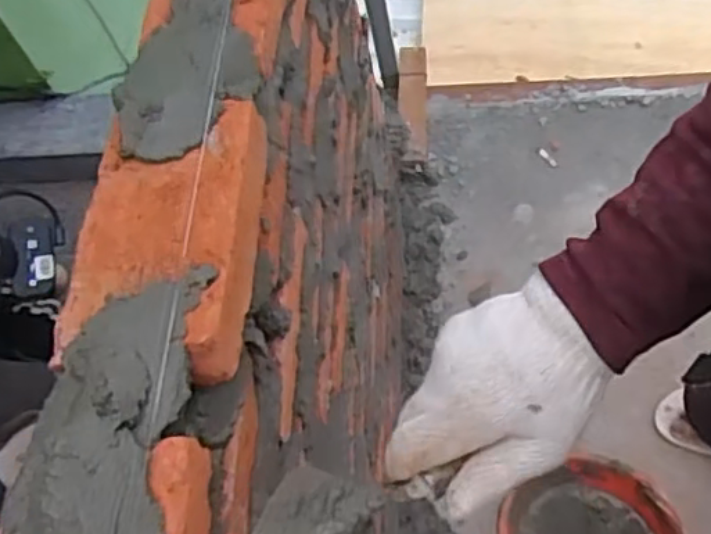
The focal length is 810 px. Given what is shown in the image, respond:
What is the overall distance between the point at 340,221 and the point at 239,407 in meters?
0.454

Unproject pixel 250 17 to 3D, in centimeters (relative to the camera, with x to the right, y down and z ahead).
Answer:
(-8.4, -20.0, 63.4)

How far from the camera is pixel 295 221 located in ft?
2.316

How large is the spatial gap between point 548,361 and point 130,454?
8.96 inches

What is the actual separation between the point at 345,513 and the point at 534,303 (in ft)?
0.503

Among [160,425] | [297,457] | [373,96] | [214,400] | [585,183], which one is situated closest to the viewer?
[160,425]

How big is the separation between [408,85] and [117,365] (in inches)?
48.05

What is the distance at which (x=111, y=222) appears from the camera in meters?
0.553

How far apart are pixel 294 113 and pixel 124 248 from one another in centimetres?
23.5

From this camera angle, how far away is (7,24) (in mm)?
1510

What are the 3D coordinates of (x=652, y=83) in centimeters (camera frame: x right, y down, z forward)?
(59.6, -36.7, 156.9)

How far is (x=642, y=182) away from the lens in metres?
0.440

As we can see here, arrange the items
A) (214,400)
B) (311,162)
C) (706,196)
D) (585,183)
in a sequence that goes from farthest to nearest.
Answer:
(585,183) → (311,162) → (214,400) → (706,196)

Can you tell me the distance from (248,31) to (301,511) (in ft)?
1.180

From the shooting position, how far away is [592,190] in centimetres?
146.3

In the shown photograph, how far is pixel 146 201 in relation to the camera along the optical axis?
0.557 metres

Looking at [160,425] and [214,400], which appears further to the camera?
[214,400]

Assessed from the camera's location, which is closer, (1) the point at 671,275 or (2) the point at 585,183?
(1) the point at 671,275

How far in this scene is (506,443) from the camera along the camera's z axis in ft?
1.470

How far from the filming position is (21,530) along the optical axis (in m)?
0.442

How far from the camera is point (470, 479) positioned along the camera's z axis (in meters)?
0.453

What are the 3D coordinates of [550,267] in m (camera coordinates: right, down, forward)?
(0.111, -0.001, 0.460)

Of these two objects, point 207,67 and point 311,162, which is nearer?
point 207,67
